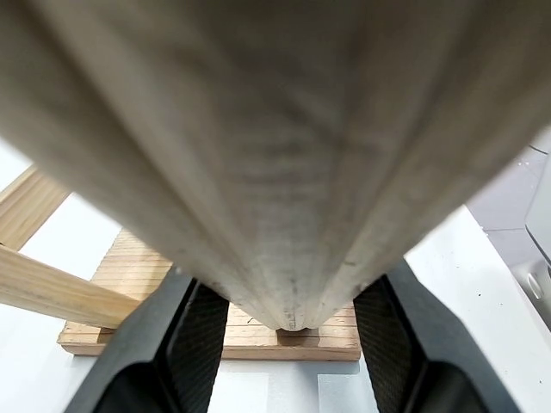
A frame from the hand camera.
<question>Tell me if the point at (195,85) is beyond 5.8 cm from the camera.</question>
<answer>No.</answer>
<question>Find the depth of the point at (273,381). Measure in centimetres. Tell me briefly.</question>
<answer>The depth of the point at (273,381) is 19.6 cm.</answer>
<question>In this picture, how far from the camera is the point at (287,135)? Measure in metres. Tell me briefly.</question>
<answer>The point at (287,135) lies at roughly 0.038 m from the camera.</answer>
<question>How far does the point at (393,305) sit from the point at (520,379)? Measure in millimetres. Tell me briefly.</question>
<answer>The Euclidean distance from the point at (520,379) to the point at (393,305) measures 221 mm.</answer>
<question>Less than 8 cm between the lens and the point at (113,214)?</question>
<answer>Yes.</answer>
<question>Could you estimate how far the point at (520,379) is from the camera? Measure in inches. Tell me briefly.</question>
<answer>The point at (520,379) has a depth from the camera of 7.5 in.</answer>
